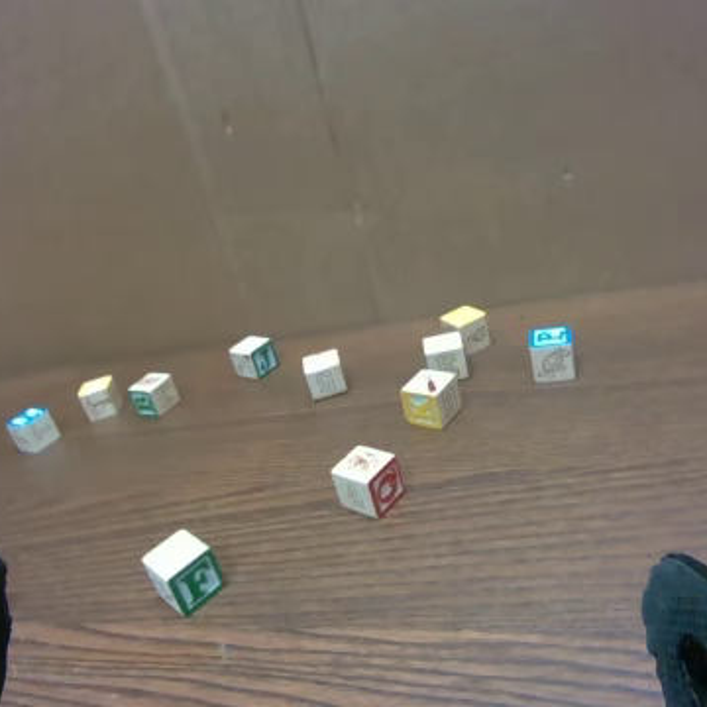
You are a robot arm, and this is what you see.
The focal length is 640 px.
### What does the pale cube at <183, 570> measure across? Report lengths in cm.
4.1 centimeters wide.

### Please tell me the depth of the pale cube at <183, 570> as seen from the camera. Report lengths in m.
That's 0.348 meters.

